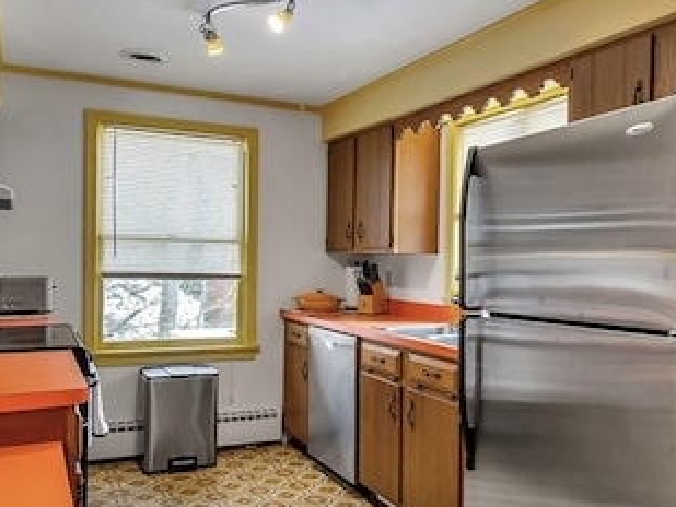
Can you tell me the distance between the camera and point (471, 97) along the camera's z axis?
329 cm

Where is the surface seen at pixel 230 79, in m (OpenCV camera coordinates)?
(-0.67, -1.08, 4.17)

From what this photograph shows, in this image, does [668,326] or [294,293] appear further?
[294,293]

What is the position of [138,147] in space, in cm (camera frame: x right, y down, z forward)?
(-129, -68, 433)

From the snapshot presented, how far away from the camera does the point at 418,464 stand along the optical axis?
3.08 metres

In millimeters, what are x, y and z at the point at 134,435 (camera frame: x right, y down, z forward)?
(-1322, 1197, 4230)

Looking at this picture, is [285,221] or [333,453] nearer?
[333,453]

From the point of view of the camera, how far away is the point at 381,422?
11.2 feet

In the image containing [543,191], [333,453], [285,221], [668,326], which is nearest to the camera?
[668,326]

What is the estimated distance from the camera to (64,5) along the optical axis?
9.86ft

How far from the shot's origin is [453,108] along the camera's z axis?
3457mm

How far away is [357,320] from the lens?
4118mm

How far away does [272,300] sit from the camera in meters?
4.69

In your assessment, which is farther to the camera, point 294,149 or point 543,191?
point 294,149

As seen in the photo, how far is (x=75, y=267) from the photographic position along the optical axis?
4147 mm

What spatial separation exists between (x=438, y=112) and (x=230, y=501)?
241 centimetres

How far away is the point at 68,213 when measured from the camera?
413cm

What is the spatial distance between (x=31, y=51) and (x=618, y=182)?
3248 millimetres

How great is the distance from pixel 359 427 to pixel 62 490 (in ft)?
7.92

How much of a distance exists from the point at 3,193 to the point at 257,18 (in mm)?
1363

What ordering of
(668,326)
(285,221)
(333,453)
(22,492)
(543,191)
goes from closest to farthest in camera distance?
(22,492), (668,326), (543,191), (333,453), (285,221)

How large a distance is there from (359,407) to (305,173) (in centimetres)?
190

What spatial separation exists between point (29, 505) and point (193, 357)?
321 cm
